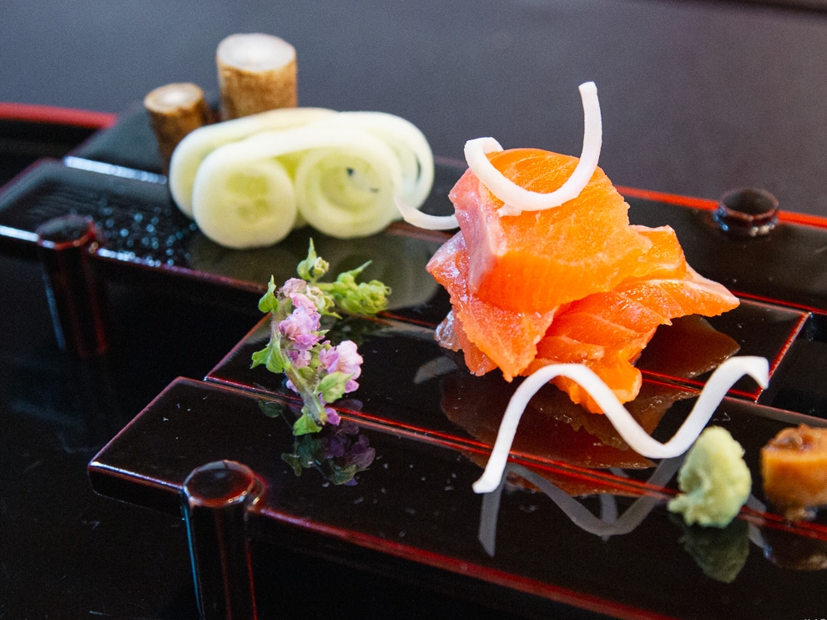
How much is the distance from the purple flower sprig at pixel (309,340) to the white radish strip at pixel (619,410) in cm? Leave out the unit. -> 5.9
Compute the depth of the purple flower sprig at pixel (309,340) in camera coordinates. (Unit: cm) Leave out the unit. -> 30.7
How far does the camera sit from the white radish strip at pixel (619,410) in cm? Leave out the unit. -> 29.3
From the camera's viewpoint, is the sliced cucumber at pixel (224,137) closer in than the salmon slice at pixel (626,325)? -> nope
